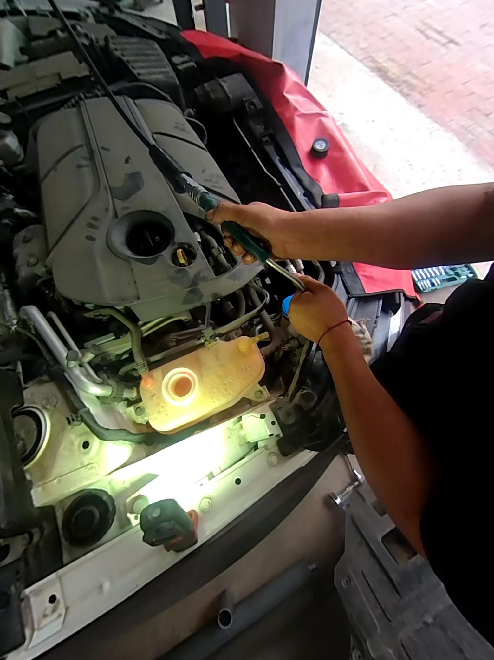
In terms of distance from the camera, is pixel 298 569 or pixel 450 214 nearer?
pixel 450 214

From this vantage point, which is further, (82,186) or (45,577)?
(82,186)

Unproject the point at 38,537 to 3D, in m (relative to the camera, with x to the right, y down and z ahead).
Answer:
(-0.301, 0.299, 0.342)

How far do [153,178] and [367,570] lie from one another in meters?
1.36

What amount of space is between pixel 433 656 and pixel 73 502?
94.1 centimetres

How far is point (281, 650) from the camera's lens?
903 millimetres

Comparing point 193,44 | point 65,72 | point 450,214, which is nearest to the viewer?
point 450,214

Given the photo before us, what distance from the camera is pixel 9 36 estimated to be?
0.73 metres

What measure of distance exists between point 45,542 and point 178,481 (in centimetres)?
19.0

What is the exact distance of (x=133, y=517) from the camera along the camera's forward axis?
1.100 feet

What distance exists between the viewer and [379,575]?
2.577 ft

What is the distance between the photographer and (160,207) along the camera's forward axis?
1.643ft

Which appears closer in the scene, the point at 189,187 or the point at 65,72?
the point at 189,187

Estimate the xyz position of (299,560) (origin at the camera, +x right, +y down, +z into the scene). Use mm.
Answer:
(235, 1024, 1057)

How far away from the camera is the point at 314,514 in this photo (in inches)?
45.20

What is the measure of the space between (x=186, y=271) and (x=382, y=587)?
44.11 inches

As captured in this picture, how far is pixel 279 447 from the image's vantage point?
416 millimetres

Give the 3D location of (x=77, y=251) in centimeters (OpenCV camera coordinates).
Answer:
(-32.4, -15.0, 45.2)

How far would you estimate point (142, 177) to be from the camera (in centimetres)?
52.1

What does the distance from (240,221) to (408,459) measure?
366mm

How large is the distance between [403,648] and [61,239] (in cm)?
127.9

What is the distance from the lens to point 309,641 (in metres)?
0.91

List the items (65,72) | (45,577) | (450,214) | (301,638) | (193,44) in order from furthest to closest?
(301,638) > (193,44) > (65,72) > (45,577) > (450,214)
